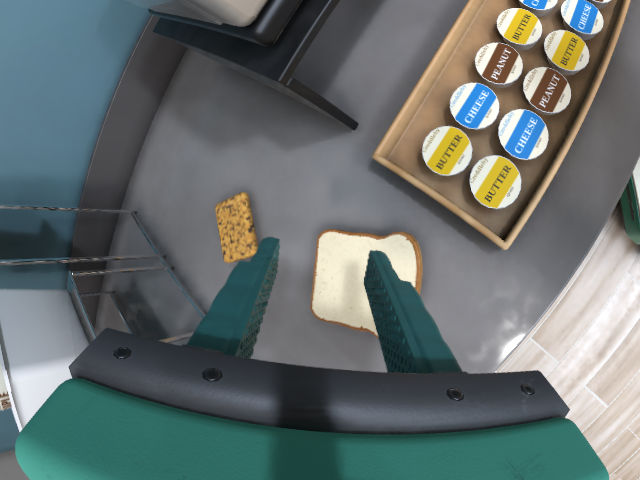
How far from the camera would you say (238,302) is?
11.9 centimetres

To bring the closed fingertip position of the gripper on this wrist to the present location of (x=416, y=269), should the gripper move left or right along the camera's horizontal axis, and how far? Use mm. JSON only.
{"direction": "right", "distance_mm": 88}

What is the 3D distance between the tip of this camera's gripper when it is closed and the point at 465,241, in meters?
0.152

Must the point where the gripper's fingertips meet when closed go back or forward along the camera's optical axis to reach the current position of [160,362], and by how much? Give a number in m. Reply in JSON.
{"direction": "back", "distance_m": 0.141}

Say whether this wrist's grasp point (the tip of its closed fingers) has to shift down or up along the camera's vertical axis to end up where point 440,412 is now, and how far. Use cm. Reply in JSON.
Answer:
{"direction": "down", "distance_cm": 2.5}

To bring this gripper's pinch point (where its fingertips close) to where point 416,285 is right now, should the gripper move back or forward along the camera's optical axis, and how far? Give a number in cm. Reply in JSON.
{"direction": "forward", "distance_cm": 8.3}

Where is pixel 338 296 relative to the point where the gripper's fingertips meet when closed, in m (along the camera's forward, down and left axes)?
(0.125, 0.045, -0.017)

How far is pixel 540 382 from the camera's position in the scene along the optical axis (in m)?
0.072

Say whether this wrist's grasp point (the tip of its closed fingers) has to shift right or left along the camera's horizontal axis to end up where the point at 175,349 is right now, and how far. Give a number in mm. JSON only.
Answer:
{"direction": "left", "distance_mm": 38}

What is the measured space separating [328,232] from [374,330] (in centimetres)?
11.1

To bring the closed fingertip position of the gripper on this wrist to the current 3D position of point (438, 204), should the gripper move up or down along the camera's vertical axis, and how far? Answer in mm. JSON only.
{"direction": "up", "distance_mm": 48}

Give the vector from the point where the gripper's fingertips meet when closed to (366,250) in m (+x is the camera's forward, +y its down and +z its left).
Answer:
(0.109, -0.003, -0.044)

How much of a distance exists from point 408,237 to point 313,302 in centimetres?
12.6

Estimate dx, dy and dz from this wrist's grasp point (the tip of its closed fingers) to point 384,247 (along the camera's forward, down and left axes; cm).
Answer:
(10.0, -0.7, -6.0)

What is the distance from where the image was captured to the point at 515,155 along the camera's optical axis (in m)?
0.233

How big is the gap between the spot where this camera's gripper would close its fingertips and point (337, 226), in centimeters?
14.4

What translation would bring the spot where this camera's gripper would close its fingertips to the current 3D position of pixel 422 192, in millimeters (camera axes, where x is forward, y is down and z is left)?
(93, -60, -97)

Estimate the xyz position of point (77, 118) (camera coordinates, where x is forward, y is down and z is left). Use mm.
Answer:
(437, -217, 433)

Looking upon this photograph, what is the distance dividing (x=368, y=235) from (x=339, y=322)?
0.316 feet

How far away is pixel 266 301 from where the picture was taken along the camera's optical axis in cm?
16.2
